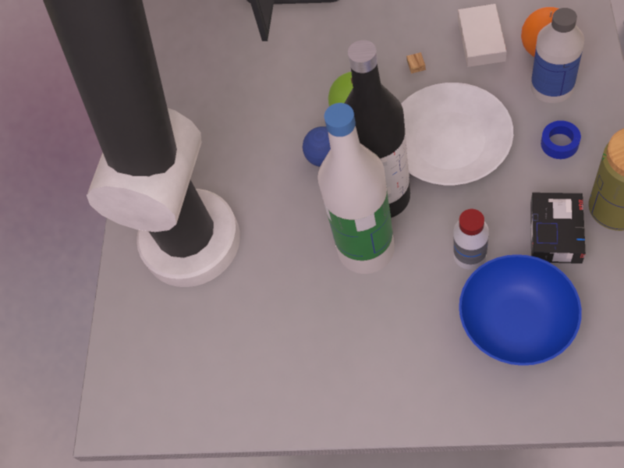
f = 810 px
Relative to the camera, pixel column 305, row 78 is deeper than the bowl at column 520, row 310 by 22.4 cm.
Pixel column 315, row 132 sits 111.1 cm from the camera.
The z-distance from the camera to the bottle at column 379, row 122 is 91.7 cm.
